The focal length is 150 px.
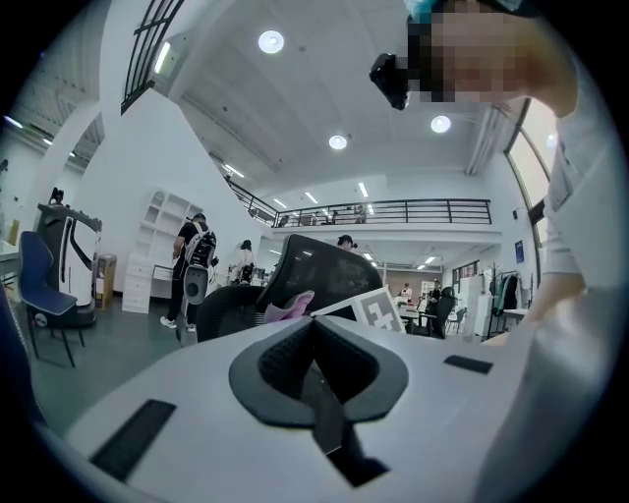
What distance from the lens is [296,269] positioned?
0.269 metres

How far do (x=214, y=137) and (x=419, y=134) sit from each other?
673.6 centimetres

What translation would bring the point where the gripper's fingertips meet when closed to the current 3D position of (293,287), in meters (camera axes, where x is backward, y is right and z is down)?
(-0.153, -0.042, 0.019)

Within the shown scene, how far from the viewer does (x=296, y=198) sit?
285.38 inches

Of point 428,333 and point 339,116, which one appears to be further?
point 339,116

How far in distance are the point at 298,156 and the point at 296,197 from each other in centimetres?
230.5

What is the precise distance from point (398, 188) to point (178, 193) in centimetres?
523.7

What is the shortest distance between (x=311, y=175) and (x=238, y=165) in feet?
10.755

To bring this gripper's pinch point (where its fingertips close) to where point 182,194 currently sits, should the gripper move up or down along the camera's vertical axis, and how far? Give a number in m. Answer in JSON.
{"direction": "up", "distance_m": 0.938}

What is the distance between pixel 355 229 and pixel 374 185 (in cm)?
286.2

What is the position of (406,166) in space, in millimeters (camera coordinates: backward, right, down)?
(-3610, 2769, -2398)

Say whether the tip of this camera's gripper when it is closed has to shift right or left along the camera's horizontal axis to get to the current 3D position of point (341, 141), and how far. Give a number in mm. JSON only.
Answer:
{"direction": "right", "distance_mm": 735}

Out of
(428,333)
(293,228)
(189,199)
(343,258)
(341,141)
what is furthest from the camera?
(293,228)

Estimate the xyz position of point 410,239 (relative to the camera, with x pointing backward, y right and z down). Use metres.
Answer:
(-3.178, 2.355, -0.208)

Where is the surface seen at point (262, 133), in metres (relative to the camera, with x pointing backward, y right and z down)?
(-4.192, -1.684, -3.937)

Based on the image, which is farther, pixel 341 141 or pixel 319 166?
pixel 319 166

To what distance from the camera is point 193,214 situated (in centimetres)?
207.1

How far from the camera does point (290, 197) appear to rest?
720.8cm

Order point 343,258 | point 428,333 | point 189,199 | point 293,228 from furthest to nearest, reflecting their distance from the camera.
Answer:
point 293,228
point 189,199
point 428,333
point 343,258

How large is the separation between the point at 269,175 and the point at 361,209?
173.84 inches

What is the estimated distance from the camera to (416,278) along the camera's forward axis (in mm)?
5558

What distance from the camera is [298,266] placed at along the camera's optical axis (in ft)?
0.896

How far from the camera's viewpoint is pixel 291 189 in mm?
5719

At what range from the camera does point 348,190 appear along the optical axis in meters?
6.060

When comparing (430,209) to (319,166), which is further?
(319,166)

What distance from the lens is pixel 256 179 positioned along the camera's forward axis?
6.452 metres

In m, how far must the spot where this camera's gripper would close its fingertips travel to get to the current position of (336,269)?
0.224
